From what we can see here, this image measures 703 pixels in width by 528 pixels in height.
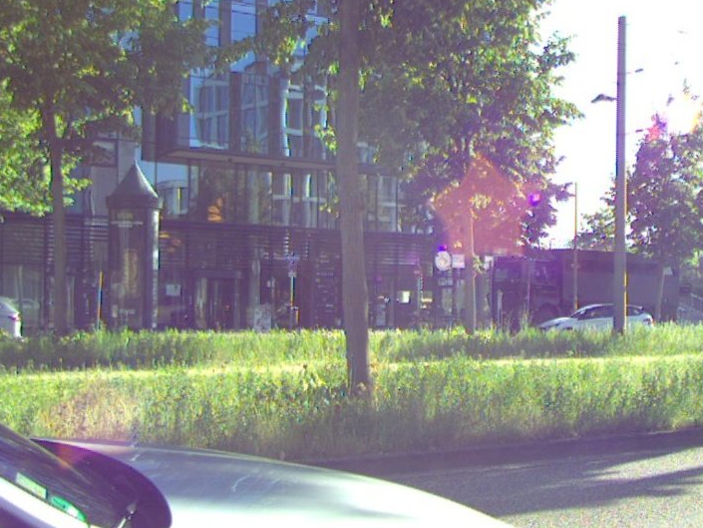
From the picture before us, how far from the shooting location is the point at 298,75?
8794mm

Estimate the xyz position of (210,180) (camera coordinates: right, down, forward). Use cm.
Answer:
(-765, -438, 5340)

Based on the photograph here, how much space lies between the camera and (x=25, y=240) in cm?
4359

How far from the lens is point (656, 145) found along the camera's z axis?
146 feet

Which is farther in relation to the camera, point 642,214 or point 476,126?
point 642,214

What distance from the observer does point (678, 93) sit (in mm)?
44248

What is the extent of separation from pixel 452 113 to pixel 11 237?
1074 inches

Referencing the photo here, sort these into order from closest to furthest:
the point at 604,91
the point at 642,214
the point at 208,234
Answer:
the point at 604,91, the point at 642,214, the point at 208,234

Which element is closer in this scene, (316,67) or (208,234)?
(316,67)

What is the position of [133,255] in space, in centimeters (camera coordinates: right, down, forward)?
(-654, -26, 2928)

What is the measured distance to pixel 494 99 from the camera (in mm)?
23652

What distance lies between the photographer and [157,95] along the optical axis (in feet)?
62.7

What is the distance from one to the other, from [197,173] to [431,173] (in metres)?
35.6

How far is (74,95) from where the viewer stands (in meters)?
19.2

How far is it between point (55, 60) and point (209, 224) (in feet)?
95.7

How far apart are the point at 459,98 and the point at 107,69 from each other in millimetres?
7645

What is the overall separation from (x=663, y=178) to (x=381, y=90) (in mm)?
26275

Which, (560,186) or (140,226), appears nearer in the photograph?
(140,226)

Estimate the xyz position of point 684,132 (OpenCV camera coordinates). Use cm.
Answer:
(1457, -556, 4341)

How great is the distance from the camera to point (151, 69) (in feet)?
63.1

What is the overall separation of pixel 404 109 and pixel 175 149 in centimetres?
2688

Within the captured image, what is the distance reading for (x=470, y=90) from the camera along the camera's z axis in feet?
77.5

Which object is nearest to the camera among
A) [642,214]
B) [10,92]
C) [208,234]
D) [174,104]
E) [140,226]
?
[10,92]
